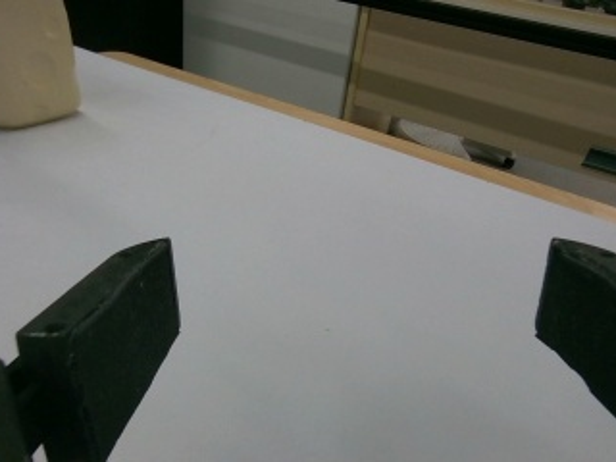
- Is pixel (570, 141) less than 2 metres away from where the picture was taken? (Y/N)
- Y
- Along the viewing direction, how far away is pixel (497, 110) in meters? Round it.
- 1.30 metres
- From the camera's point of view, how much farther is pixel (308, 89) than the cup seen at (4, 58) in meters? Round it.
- 1.22 metres
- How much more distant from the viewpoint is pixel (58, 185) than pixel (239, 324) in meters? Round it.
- 0.08 metres
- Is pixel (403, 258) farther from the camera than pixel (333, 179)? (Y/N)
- N
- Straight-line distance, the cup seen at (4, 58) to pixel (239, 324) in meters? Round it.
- 0.29 metres
